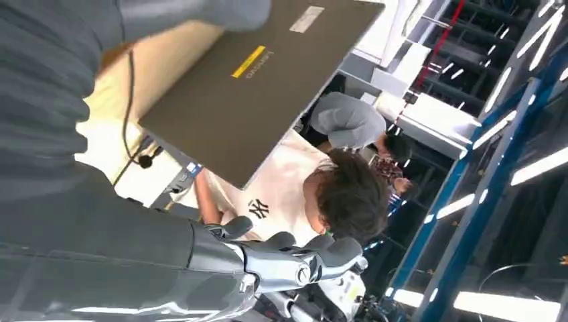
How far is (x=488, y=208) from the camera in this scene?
4.136m

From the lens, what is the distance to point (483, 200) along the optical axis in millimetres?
4165

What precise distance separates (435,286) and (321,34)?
172.44 inches

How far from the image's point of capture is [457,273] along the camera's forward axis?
3923mm

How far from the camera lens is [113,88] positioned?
1.479ft

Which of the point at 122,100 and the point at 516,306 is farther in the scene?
the point at 516,306

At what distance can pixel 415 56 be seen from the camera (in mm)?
5173

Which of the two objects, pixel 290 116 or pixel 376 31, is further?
pixel 376 31

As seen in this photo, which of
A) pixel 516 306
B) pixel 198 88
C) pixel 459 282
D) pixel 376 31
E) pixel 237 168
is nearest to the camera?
pixel 237 168

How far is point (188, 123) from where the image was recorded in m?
0.433

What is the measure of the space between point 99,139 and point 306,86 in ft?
1.171

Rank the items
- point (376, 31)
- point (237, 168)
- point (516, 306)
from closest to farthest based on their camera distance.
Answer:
1. point (237, 168)
2. point (376, 31)
3. point (516, 306)

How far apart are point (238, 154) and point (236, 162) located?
11 mm

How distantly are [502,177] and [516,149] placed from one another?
52.5 cm

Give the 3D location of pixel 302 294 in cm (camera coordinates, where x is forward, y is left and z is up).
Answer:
(199.2, -12.5, -90.3)

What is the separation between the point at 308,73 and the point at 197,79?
19.9 centimetres

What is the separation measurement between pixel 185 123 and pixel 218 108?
54mm

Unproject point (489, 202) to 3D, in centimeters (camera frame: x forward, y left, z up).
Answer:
(416.1, -298.0, -57.8)

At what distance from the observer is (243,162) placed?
0.359 metres

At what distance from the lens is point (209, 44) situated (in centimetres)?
55.0

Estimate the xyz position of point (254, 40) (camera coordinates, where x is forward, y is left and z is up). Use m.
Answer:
(0.492, 0.050, 0.208)

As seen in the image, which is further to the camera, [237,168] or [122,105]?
[122,105]

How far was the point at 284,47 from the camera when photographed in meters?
0.455
